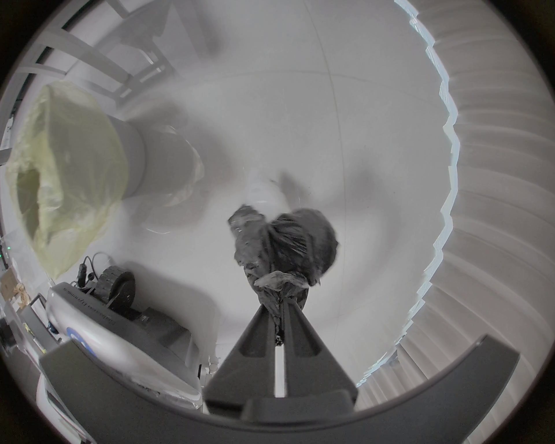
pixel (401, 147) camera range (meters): 0.344
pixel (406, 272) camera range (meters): 0.536
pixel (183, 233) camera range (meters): 0.317
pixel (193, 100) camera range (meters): 0.231
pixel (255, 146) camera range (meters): 0.288
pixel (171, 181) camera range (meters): 0.276
